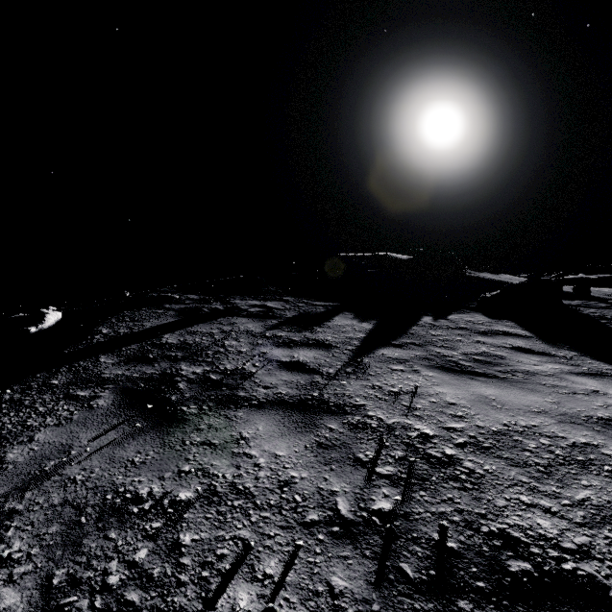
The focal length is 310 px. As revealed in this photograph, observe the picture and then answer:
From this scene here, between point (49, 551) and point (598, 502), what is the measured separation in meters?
3.31

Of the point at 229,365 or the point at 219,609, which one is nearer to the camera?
the point at 219,609

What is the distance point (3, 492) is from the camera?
212 cm

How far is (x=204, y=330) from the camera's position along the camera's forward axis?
20.3ft

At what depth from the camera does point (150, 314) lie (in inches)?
288

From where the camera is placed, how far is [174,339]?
18.3 ft

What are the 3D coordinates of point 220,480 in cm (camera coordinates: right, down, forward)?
(-62, 127, 221)

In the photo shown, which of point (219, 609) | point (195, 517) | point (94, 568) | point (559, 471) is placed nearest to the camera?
point (219, 609)

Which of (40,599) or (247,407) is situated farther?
(247,407)

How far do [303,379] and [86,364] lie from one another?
3141mm

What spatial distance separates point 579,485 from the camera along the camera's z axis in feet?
7.00

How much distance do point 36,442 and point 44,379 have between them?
5.34ft

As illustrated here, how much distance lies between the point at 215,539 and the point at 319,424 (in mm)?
1403

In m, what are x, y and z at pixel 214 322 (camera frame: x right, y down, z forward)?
(-2.01, 0.38, 6.76)

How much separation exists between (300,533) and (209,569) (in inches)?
20.0

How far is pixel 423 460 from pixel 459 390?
156cm

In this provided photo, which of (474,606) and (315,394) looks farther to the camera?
(315,394)

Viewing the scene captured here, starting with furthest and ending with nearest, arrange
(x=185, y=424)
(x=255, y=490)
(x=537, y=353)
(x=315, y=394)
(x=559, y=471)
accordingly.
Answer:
1. (x=537, y=353)
2. (x=315, y=394)
3. (x=185, y=424)
4. (x=559, y=471)
5. (x=255, y=490)

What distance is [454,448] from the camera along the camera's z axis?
2580 mm

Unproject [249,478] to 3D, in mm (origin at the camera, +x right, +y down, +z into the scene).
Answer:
(-413, 1266, 2233)

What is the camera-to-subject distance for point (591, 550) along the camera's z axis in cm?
167

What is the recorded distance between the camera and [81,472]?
230cm

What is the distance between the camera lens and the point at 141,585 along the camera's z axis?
151 cm
